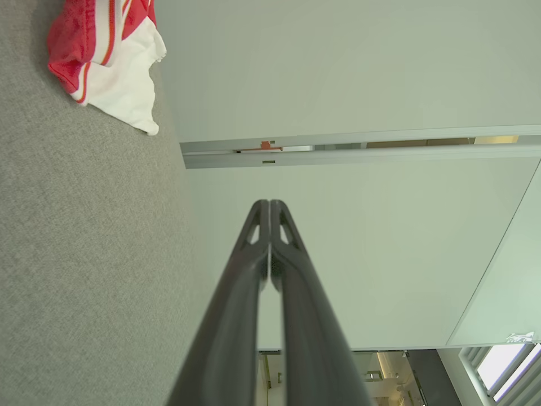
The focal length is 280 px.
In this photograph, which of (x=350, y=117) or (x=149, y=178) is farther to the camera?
(x=350, y=117)

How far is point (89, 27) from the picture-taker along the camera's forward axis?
6.31 inches

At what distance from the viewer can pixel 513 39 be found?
1.889ft

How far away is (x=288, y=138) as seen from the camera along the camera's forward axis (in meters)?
0.716

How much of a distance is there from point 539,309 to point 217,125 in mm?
1314

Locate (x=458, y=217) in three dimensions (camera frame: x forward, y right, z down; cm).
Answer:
(82.1, 55.5, 4.4)

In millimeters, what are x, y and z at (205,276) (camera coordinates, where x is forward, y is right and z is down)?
(500, -118, 134)

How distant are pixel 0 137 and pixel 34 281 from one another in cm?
8.4

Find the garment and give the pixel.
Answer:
(120, 62)

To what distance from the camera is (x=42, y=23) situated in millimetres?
158

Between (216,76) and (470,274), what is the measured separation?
101.5 centimetres

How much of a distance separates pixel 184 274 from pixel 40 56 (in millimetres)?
303

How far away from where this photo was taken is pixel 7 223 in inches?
5.49

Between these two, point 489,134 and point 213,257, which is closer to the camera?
point 489,134

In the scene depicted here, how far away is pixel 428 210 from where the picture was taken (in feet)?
2.658

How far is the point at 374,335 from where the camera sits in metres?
1.131

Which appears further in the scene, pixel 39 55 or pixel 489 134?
pixel 489 134

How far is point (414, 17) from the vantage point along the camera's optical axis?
0.565 metres
